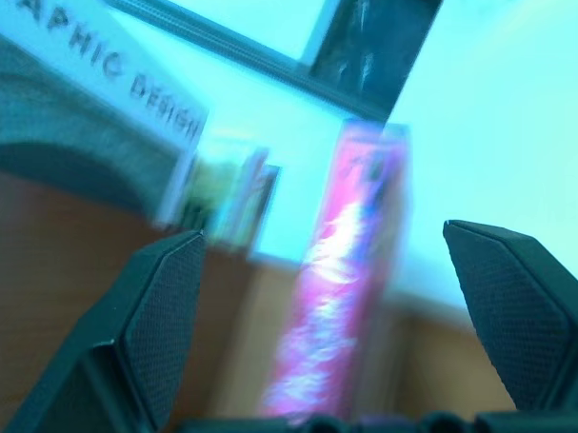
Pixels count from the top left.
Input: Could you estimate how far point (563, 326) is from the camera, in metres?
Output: 0.062 metres.
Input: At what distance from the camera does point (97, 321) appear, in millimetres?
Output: 65 millimetres.
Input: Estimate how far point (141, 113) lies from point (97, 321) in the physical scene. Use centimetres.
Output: 16.4 centimetres.
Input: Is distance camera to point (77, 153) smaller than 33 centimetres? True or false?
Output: True.
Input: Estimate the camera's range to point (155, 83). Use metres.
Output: 0.205 metres.
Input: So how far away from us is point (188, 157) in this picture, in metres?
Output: 0.240 metres.
